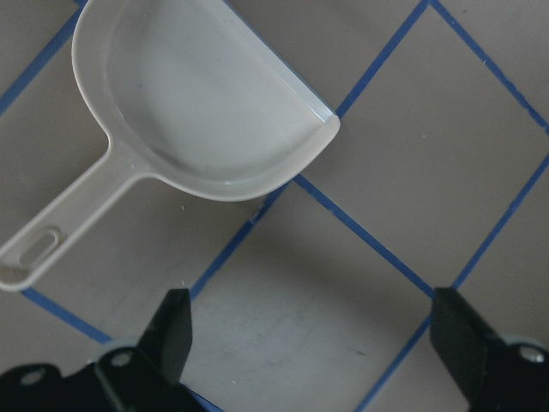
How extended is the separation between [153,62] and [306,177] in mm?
180

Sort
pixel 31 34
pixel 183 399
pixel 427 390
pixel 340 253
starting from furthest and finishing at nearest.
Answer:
pixel 427 390 → pixel 340 253 → pixel 31 34 → pixel 183 399

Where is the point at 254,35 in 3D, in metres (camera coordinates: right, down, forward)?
(-0.026, -0.159, 0.378)

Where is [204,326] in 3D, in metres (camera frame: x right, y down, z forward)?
(-0.076, 0.121, 0.396)

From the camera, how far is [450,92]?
17.30 inches

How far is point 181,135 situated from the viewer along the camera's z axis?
372 millimetres

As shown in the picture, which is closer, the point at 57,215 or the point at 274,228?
the point at 57,215

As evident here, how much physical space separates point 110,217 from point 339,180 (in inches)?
8.86

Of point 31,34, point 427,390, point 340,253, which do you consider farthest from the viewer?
point 427,390

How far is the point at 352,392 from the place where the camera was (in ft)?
1.449

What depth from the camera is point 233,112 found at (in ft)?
1.249

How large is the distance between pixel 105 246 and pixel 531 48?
509 millimetres

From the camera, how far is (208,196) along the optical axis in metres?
0.374

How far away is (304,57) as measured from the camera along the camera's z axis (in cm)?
39.7

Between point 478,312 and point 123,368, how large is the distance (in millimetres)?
474

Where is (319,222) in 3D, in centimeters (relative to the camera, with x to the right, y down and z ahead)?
(3.9, 1.9, 41.6)

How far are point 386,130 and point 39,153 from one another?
1.088 ft

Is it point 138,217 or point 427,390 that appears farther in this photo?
point 427,390

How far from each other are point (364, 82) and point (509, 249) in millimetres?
265

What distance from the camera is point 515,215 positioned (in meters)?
0.473

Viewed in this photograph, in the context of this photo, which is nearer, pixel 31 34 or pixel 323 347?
pixel 31 34

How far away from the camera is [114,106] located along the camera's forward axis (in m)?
0.357

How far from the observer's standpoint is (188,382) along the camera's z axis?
1.302 ft
